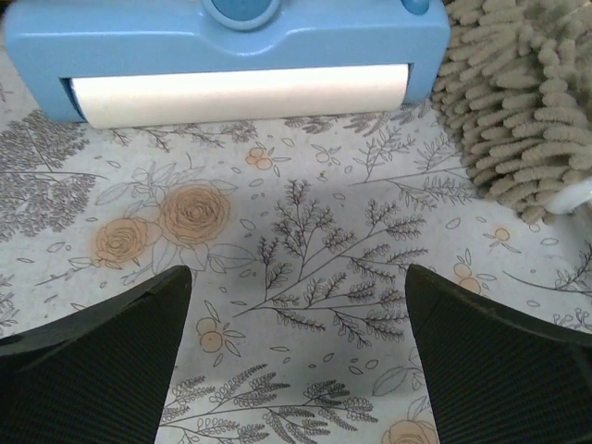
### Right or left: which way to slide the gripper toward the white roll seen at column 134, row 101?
left

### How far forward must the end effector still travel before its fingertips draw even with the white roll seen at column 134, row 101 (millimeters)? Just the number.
86

